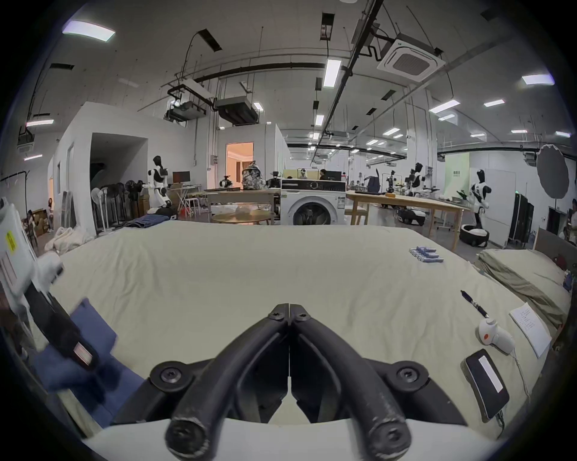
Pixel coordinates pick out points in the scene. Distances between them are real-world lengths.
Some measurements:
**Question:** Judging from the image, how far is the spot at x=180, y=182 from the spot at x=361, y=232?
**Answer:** 225.8 inches

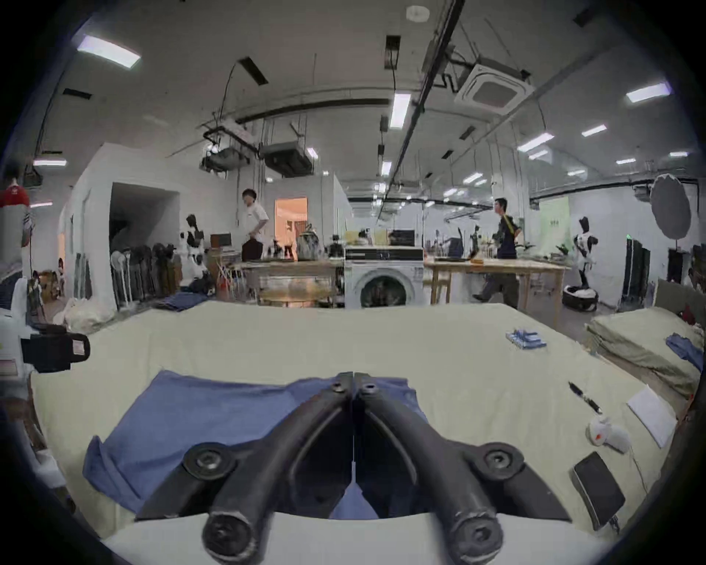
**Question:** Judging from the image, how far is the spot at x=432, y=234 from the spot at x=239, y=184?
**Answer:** 287.9 inches

